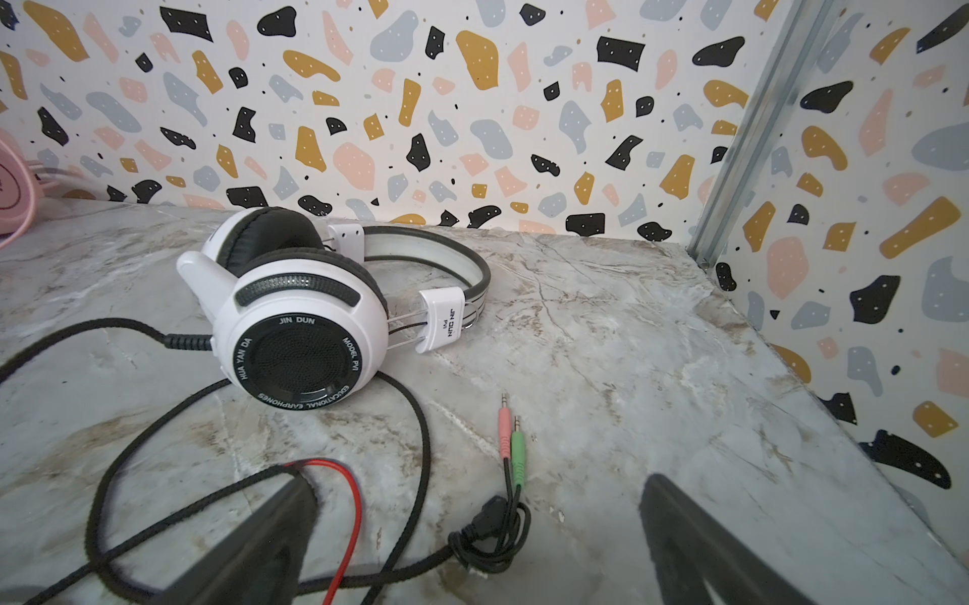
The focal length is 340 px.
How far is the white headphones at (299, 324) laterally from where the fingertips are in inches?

Laterally, the white headphones at (299, 324) lies away from the gripper tips by 3.7 in left.

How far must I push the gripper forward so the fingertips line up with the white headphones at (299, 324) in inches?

The axial distance from the jaws to the white headphones at (299, 324) is 3.8 in.

